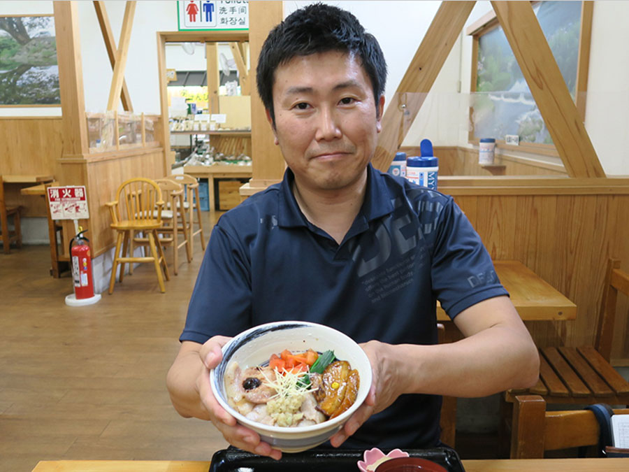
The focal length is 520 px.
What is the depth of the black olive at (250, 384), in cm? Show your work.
Edges: (242, 387), (261, 380)
Physical span ≈ 2.9 cm
Span in the image = √((261 - 242)² + (387 - 380)²) = 20 px
Distance = focal length · physical span / span in the image = 520 · 2.9 / 20 = 75.4 cm
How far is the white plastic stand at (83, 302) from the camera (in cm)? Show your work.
Edges: (64, 299), (100, 299)
Physical span ≈ 28.9 cm
Span in the image = 100 - 64 = 36 px
Distance = focal length · physical span / span in the image = 520 · 28.9 / 36 = 417.4 cm
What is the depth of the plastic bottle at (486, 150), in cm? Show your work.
Edges: (487, 138), (486, 165)
Physical span ≈ 13.8 cm
Span in the image = √((487 - 486)² + (165 - 138)²) = 27 px
Distance = focal length · physical span / span in the image = 520 · 13.8 / 27 = 265.8 cm
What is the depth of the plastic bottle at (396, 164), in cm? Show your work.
Edges: (398, 151), (398, 176)
Physical span ≈ 11.4 cm
Span in the image = 176 - 151 = 25 px
Distance = focal length · physical span / span in the image = 520 · 11.4 / 25 = 237.1 cm
